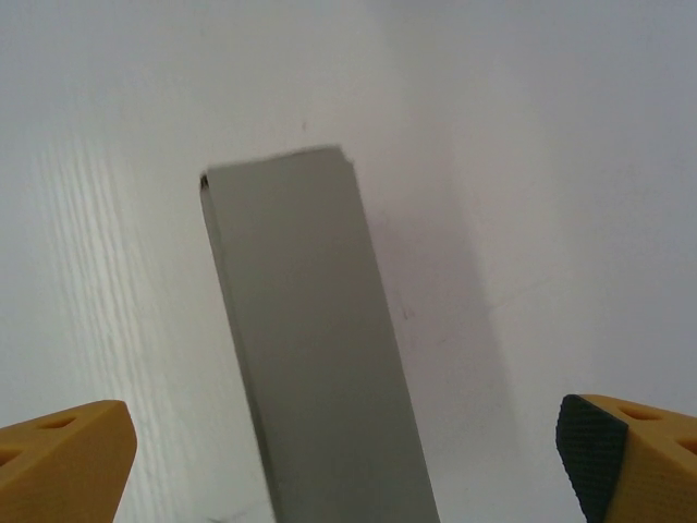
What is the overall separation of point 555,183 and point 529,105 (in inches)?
1.78

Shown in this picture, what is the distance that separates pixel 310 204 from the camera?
121 mm

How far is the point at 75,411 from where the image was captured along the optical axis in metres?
0.09

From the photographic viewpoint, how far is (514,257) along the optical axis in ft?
0.74

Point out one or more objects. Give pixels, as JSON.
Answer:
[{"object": "paper box", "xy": [312, 349]}]

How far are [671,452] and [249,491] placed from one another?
19.2 cm

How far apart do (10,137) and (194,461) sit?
18.3cm

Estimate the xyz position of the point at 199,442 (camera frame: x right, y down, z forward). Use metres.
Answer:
(-0.074, 0.089, 0.207)

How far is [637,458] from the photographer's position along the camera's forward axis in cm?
7.5

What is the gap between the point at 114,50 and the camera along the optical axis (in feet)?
0.70

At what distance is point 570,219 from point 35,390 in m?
0.28

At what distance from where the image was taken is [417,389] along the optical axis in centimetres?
21.7

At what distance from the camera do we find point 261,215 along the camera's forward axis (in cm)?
11.8

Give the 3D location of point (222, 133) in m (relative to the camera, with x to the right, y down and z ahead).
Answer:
(-0.065, -0.065, 0.216)

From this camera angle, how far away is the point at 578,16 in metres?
0.24
